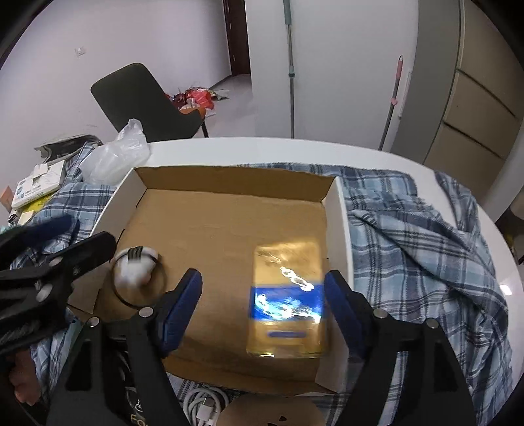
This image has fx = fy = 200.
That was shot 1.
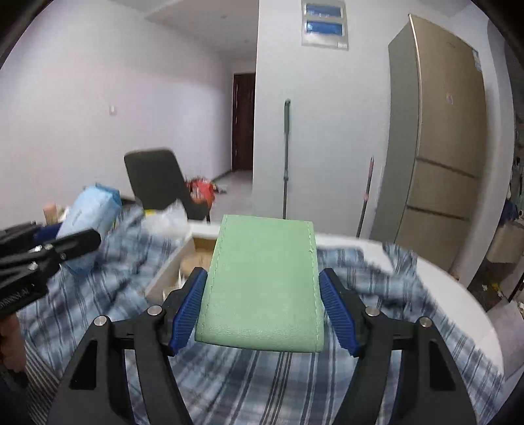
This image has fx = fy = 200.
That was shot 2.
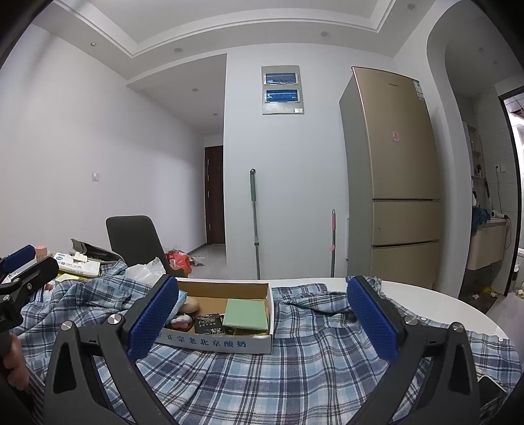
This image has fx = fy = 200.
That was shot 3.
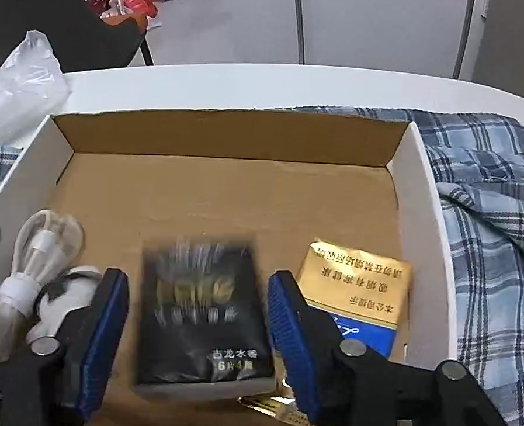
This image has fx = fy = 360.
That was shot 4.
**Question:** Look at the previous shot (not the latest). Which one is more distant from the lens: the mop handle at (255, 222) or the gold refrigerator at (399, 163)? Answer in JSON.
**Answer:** {"estimate": "mop handle"}

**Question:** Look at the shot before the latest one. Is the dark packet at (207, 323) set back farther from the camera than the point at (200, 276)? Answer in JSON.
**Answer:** {"estimate": false}

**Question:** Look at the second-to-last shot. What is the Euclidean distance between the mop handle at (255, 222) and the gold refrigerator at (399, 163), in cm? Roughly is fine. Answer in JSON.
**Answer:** {"estimate_cm": 106}

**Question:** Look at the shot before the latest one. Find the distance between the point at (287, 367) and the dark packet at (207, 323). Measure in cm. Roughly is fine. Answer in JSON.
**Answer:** {"estimate_cm": 15}

